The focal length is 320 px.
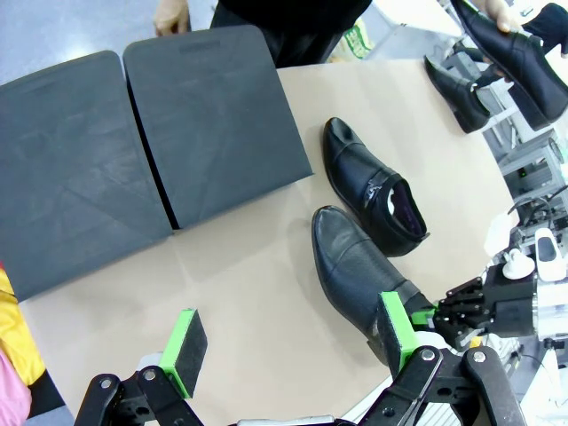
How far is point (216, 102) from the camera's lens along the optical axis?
1.307ft

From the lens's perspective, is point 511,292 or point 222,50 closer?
point 511,292

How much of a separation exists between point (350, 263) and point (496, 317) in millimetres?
196

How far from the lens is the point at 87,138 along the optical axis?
1.031 feet

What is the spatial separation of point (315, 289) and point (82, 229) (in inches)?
13.54

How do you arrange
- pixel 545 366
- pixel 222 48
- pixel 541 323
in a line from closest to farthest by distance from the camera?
pixel 541 323, pixel 222 48, pixel 545 366

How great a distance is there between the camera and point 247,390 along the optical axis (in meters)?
0.408

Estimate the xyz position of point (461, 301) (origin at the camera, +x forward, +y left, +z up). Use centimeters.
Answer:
(35.6, -22.2, -10.4)

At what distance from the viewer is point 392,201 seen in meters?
0.558

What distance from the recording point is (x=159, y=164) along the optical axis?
360 mm

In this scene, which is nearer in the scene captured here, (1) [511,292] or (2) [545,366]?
(1) [511,292]

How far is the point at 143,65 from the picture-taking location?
34.6 centimetres

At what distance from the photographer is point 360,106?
0.651 metres

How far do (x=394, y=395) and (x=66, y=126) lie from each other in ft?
1.292

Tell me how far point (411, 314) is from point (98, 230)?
1.248 feet

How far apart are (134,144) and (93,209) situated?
3.56 inches

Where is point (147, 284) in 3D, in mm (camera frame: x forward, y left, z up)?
(393, 182, -86)

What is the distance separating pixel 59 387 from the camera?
0.301 metres

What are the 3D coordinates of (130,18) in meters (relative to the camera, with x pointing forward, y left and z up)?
(1.516, 0.937, 1.214)

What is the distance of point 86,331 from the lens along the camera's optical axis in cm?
34.1

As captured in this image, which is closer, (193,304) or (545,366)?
(193,304)

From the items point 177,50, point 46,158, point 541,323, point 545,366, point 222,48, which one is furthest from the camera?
point 545,366

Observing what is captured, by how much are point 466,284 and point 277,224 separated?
0.293 m
